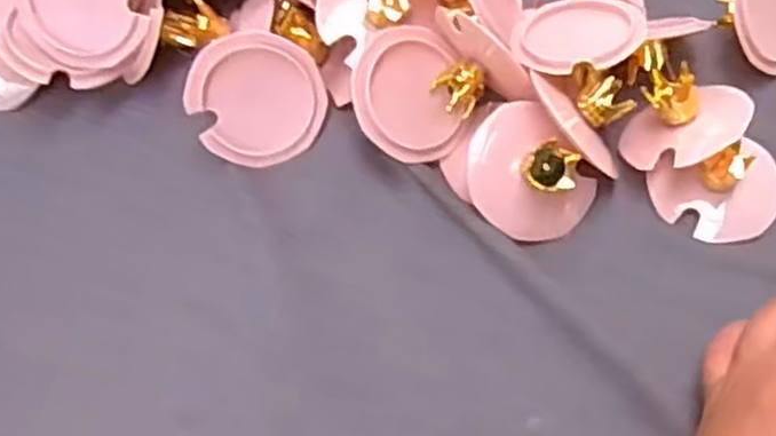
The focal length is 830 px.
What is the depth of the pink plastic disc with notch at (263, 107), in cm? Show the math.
Edge pixels: (182, 98), (327, 98)
Physical size ≈ 8.3 cm
Size in the image = 327 − 182 = 145 px
Distance from the camera = focal length × physical size ÷ size in the image = 830 × 8.3 ÷ 145 = 47.5 cm
